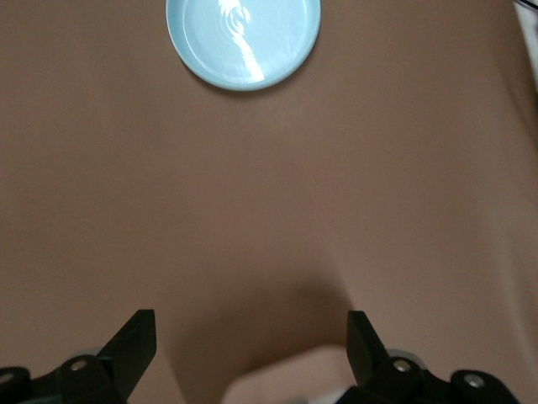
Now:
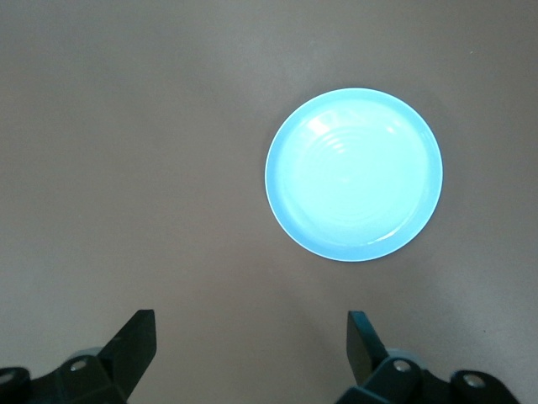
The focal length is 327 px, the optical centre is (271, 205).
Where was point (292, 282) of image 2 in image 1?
[167, 100]
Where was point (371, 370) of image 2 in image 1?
on the gripper
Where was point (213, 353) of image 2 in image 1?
[71, 153]
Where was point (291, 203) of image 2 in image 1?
[186, 25]
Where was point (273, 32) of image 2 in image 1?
out of view
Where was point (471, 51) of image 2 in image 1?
out of view
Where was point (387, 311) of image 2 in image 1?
[243, 146]
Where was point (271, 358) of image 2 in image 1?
[127, 168]
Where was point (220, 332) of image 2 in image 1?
[85, 133]
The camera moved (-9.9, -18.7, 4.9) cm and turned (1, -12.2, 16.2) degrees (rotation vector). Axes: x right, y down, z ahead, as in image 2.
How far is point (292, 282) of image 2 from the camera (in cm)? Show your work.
Match in image 1: (167, 100)
Lens distortion: small
Without the rotation = (167, 100) rotated by (-1, 12.2, -16.2) degrees = (217, 133)
Parallax in y = 133 - 282 = -149 px
Pixels from centre = 133 - 205 = -72 px
Depth = (focal length × move down - pixels from centre × move ahead) / parallax = (327 × (-18.7) - (-72) × 4.9) / (-149) = (-6114.9 - (-352.8)) / (-149) = -5762.1 / (-149) = 38.7 cm
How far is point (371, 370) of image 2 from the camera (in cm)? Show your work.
Match in image 1: it moves with the camera, so can't triangulate
Depth ≈ 11.5 cm
